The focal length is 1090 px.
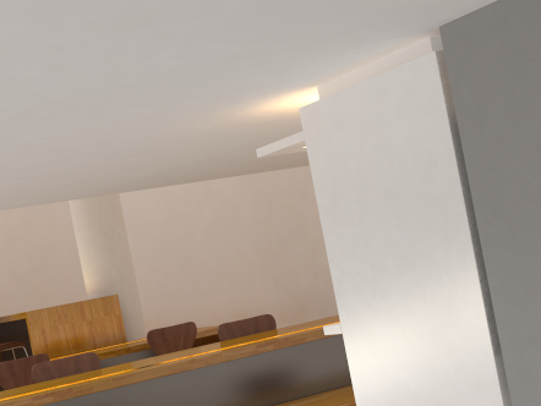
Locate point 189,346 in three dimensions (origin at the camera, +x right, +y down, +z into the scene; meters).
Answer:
(-0.56, 1.00, 7.47)

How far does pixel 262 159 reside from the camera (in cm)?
284

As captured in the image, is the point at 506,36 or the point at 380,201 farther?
the point at 380,201

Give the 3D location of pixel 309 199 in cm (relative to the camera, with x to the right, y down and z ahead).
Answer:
(32, -2, 914)

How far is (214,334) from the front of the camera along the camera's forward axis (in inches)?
309

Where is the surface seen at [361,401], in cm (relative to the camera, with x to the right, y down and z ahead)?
(15, 33, 179)

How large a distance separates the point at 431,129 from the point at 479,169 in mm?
108

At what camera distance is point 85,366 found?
18.8 feet

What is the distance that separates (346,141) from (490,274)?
35 cm

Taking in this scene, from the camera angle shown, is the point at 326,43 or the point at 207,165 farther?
the point at 207,165

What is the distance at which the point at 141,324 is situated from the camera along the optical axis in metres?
8.91

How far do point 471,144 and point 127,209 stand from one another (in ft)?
35.3

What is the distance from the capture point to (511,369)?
4.91 feet

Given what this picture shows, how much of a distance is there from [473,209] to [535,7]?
0.30 meters

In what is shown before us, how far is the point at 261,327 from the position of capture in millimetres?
6290

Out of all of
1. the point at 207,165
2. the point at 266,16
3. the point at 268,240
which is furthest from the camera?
the point at 268,240

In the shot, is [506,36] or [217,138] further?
[217,138]

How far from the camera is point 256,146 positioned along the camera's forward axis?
2.51m

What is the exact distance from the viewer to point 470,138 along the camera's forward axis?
151 centimetres

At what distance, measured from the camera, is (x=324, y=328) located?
1854 mm

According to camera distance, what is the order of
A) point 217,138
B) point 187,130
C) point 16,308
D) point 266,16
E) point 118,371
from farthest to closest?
point 16,308, point 118,371, point 217,138, point 187,130, point 266,16

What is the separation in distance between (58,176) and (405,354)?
0.96 m

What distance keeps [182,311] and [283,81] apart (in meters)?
9.74
